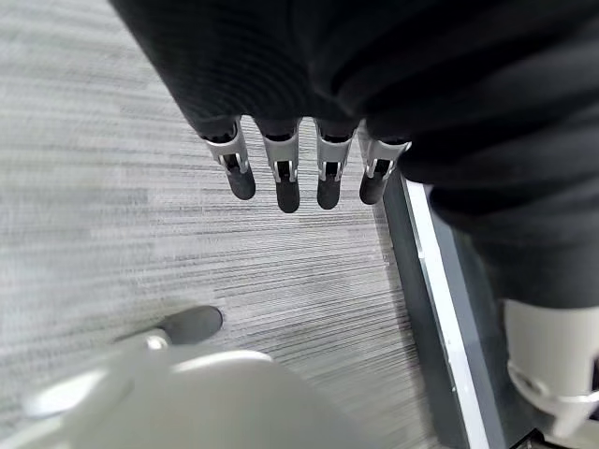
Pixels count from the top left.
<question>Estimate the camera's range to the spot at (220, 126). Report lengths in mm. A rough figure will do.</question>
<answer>101 mm</answer>
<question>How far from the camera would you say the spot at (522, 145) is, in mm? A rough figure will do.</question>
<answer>56 mm</answer>
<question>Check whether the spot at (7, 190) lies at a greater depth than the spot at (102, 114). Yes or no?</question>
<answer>no</answer>
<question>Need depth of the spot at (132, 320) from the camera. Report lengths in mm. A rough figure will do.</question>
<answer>447 mm</answer>
